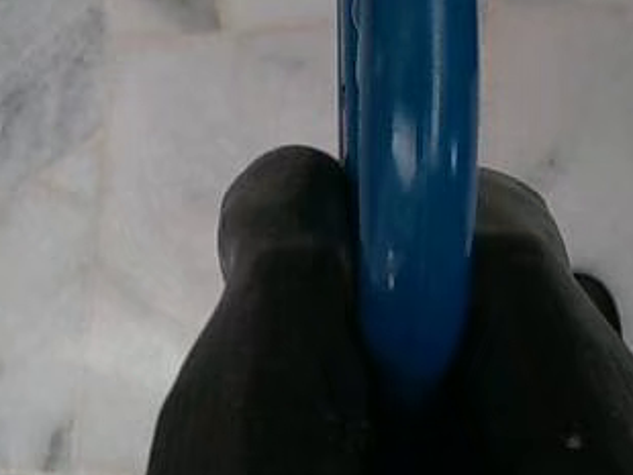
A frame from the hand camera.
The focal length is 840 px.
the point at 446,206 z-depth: 6.4cm
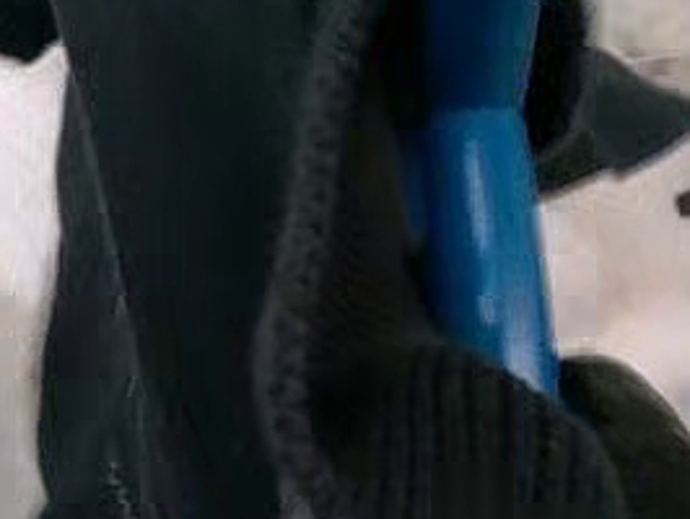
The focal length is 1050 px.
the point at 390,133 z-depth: 8.4cm
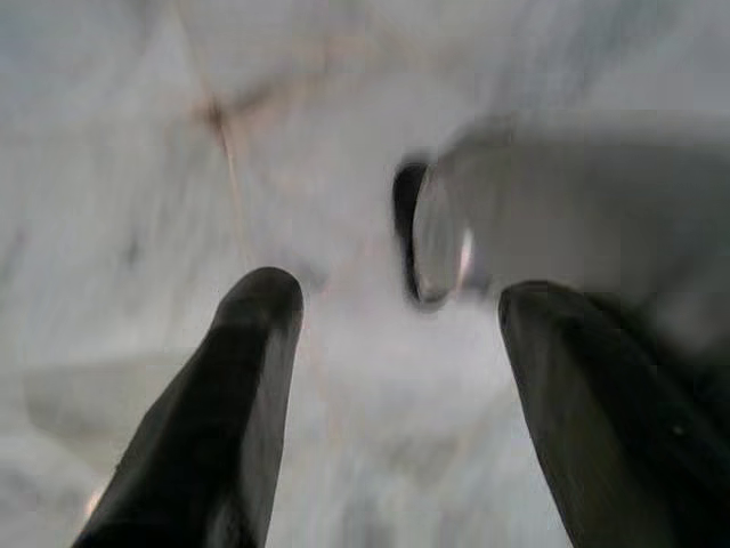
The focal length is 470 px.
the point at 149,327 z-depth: 65.0cm
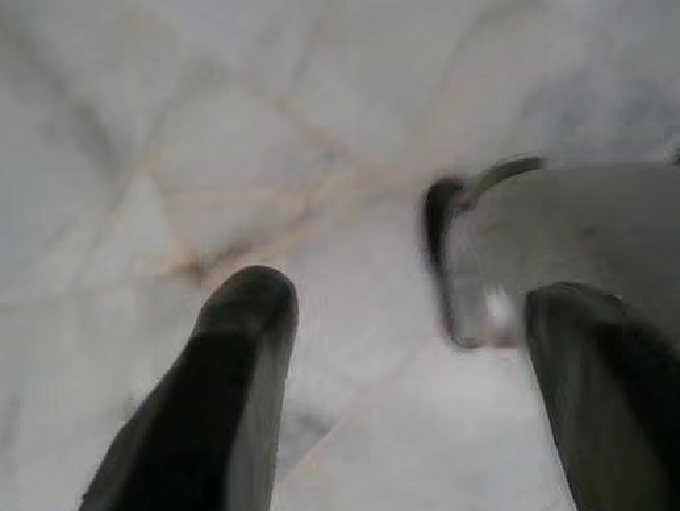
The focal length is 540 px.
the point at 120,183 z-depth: 64.3cm
